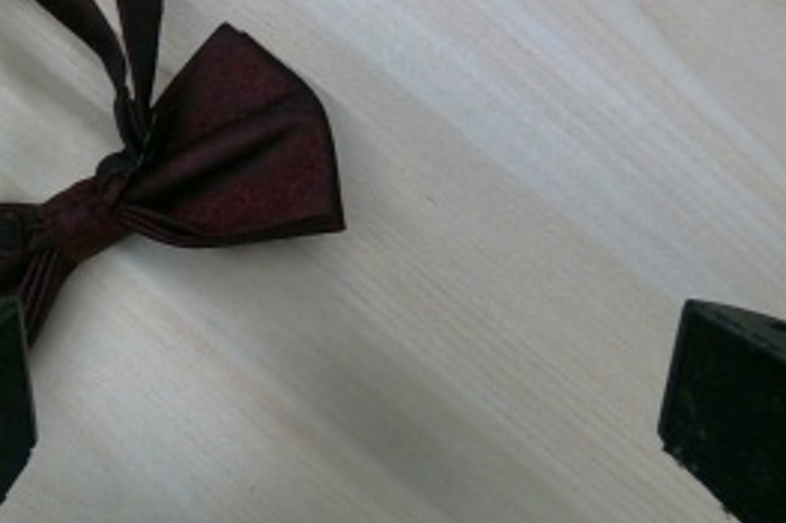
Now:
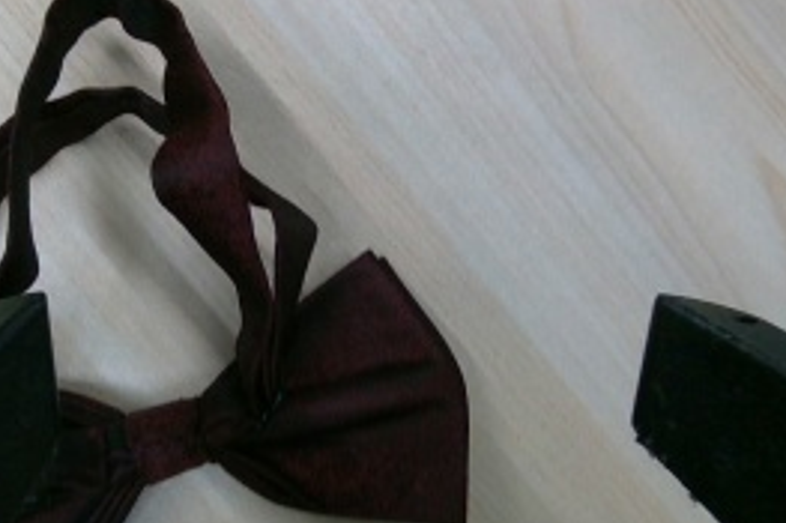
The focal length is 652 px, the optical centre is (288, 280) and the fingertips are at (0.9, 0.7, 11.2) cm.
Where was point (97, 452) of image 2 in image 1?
[14, 228]
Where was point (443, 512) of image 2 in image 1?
[316, 206]
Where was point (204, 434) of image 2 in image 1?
[101, 195]
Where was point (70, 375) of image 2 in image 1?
out of view
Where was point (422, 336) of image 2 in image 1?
[281, 79]
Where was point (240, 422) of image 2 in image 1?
[126, 173]
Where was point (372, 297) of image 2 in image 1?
[230, 58]
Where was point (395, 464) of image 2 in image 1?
[271, 186]
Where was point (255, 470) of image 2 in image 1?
[150, 217]
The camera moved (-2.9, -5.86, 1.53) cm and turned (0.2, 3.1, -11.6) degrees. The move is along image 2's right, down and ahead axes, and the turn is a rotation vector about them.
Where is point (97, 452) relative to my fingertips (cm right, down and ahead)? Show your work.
Match in image 1: (14, 228)
Lens distortion: small
Without the rotation = (14, 228) rotated by (-0.2, -3.1, 11.6) degrees = (-12, 170)
Disparity in y = 170 - 452 = -282 px
Pixels from centre = 170 - 280 = -110 px
Depth = (focal length * move down - pixels from centre * move ahead) / disparity = (652 * (-5.86) - (-110) * 1.53) / (-282) = (-3820.72 - (-168.3)) / (-282) = -3652.42 / (-282) = 13.0 cm
Right of the camera = (x - centre x) * depth / focal length = (97 - 288) * 13.0 / 652 = -3.8 cm
Down from the camera = (y - centre y) * depth / focal length = (452 - 280) * 13.0 / 652 = 3.4 cm
Offset = (right, down, depth) - fingertips = (-3.8, 3.4, 13.0) - (0.9, 0.7, 11.2) = (-4.7, 2.7, 1.8) cm
Between the fingers? no
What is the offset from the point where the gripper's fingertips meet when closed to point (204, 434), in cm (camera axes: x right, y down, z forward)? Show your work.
Match in image 1: (101, 195)
Lens distortion: small
Without the rotation = (101, 195) rotated by (-0.2, -3.1, 11.6) degrees = (84, 156)
Disparity in y = 156 - 434 = -278 px
Pixels from centre = 156 - 280 = -124 px
Depth = (focal length * move down - pixels from centre * move ahead) / disparity = (652 * (-5.86) - (-124) * 1.53) / (-278) = (-3820.72 - (-189.72)) / (-278) = -3631 / (-278) = 13.1 cm
Right of the camera = (x - centre x) * depth / focal length = (204 - 288) * 13.1 / 652 = -1.7 cm
Down from the camera = (y - centre y) * depth / focal length = (434 - 280) * 13.1 / 652 = 3.1 cm
Offset = (right, down, depth) - fingertips = (-1.7, 3.1, 13.1) - (0.9, 0.7, 11.2) = (-2.6, 2.4, 1.9) cm
Between the fingers? no
